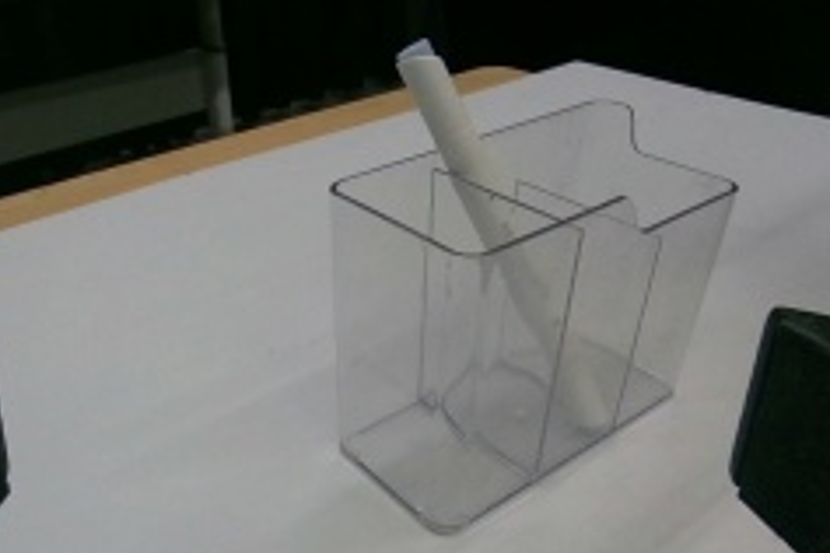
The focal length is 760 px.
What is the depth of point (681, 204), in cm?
26.2
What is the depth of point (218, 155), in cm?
58.9
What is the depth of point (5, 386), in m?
0.33
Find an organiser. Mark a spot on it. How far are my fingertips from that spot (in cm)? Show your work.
Where the fingertips would meet: at (379, 381), depth: about 11.2 cm
Organiser: at (516, 337), depth: about 21.2 cm
Forward = object depth - fingertip depth = 21.2 - 11.2 = 10.0 cm
Right of the fingertips: about 4.7 cm
Down from the fingertips: about -1.0 cm
Straight-line distance = sqrt(forward^2 + right^2 + down^2) = sqrt(10.0^2 + 4.7^2 + (-1.0)^2) = 11.1 cm
